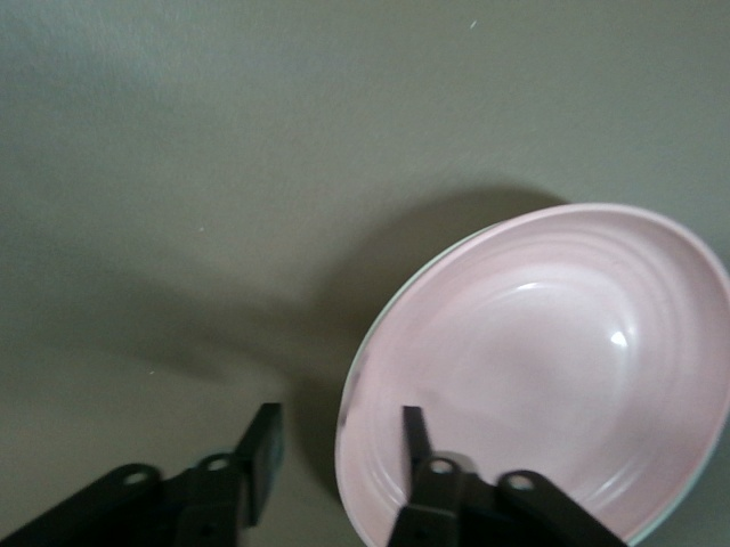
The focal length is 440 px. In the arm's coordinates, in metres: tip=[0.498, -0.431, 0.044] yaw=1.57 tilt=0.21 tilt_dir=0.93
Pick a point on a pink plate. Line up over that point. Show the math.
Pink plate: pixel (559, 347)
Going straight down, the gripper lands at: (337, 429)
Error right in the picture ≈ 0.107 m
Error up in the picture ≈ 0.019 m
Picture right, in the arm's axes = (cos(yaw), sin(yaw)) = (cos(1.57), sin(1.57)) = (0.001, 1.000)
Picture up, in the arm's axes = (-sin(yaw), cos(yaw)) = (-1.000, 0.001)
Move = error right × picture right + error up × picture up = 0.107 × (0.001, 1.000) + 0.019 × (-1.000, 0.001) = (-0.019, 0.107) m
Target = tip + move = (0.498, -0.431) + (-0.019, 0.107) = (0.479, -0.324) m
Distance to move = √((-0.019)² + 0.107²) = 0.109 m
Lined up to begin with (within 0.02 m)? 0.109 ≥ 0.02, so no
